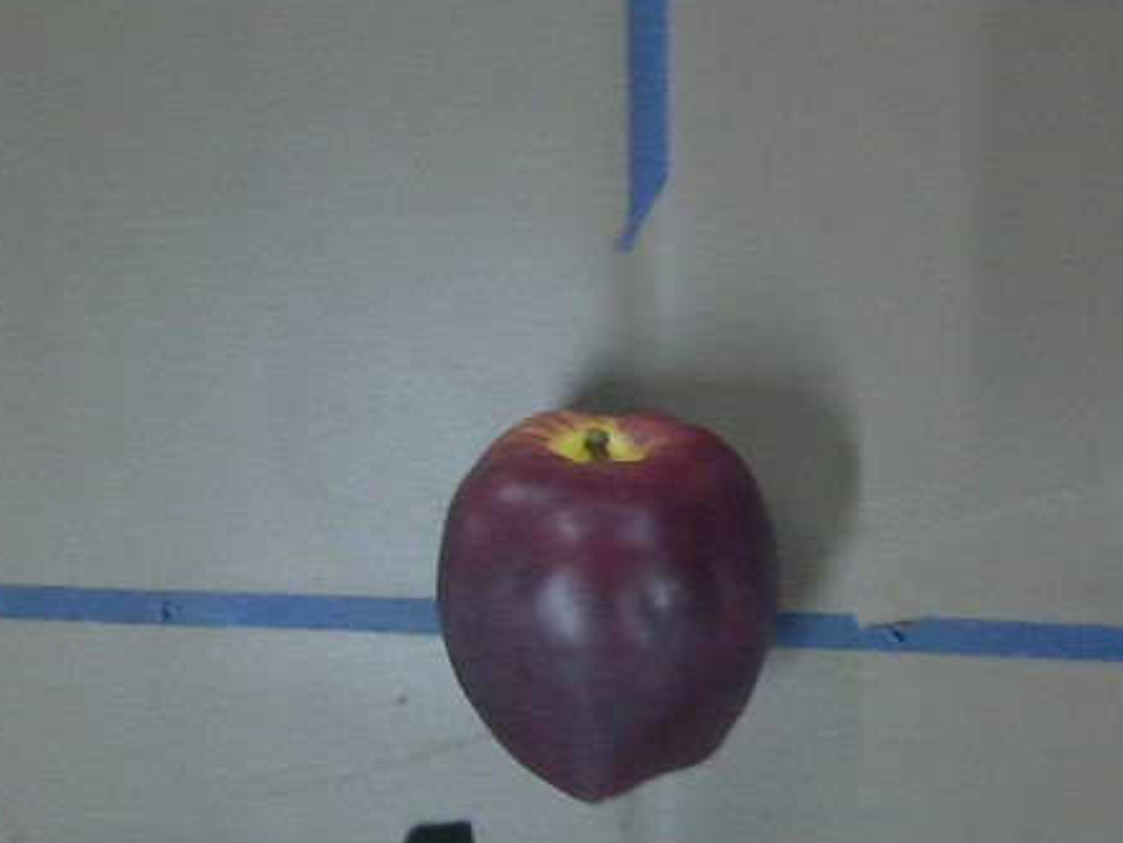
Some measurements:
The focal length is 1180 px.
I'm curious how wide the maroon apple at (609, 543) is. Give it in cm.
7.5
